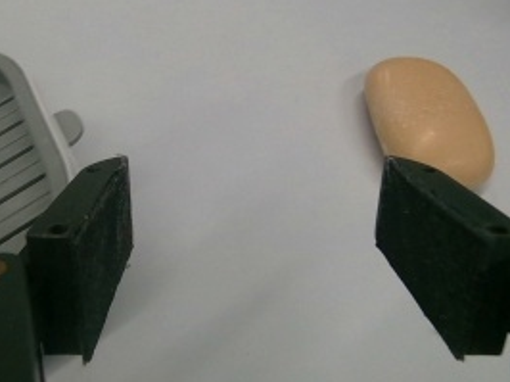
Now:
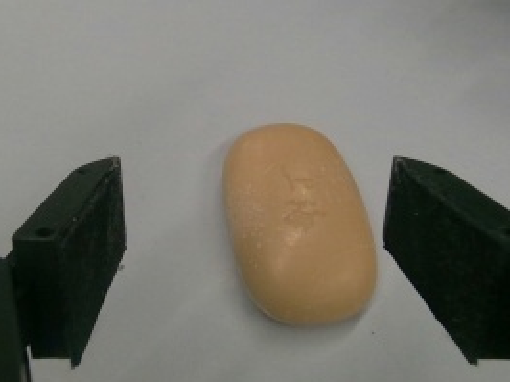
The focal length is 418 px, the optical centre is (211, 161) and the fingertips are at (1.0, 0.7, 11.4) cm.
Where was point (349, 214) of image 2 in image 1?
[472, 114]
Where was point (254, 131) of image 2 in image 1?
[387, 60]
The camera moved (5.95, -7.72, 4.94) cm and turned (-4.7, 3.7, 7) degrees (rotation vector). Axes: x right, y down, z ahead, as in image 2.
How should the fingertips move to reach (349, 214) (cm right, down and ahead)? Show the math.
Same point in image 1: (472, 114)
Lens distortion: small
Without the rotation = (472, 114) rotated by (4.7, -3.7, -7) degrees = (430, 52)
Parallax in y = 52 - 214 = -162 px
Pixels from centre = 52 - 161 = -109 px
Depth = (focal length × move down - pixels from centre × move ahead) / parallax = (418 × (-7.72) - (-109) × 4.94) / (-162) = (-3226.96 - (-538.46)) / (-162) = -2688.5 / (-162) = 16.6 cm
Right of the camera = (x - centre x) × depth / focal length = (349 - 211) × 16.6 / 418 = 5.5 cm
Down from the camera = (y - centre y) × depth / focal length = (214 - 161) × 16.6 / 418 = 2.1 cm
Offset = (right, down, depth) - fingertips = (5.5, 2.1, 16.6) - (1.0, 0.7, 11.4) = (4.5, 1.4, 5.2) cm
Between the fingers? no
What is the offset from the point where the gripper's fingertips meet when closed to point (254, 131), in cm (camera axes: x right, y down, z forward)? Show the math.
Same point in image 1: (387, 60)
Lens distortion: small
Without the rotation = (387, 60) rotated by (4.7, -3.7, -7) degrees = (344, 7)
Parallax in y = 7 - 131 = -124 px
Pixels from centre = 7 - 161 = -154 px
Depth = (focal length × move down - pixels from centre × move ahead) / parallax = (418 × (-7.72) - (-154) × 4.94) / (-124) = (-3226.96 - (-760.76)) / (-124) = -2466.2 / (-124) = 19.9 cm
Right of the camera = (x - centre x) × depth / focal length = (254 - 211) × 19.9 / 418 = 2.0 cm
Down from the camera = (y - centre y) × depth / focal length = (131 - 161) × 19.9 / 418 = -1.4 cm
Offset = (right, down, depth) - fingertips = (2.0, -1.4, 19.9) - (1.0, 0.7, 11.4) = (1.0, -2.1, 8.5) cm
Between the fingers? no
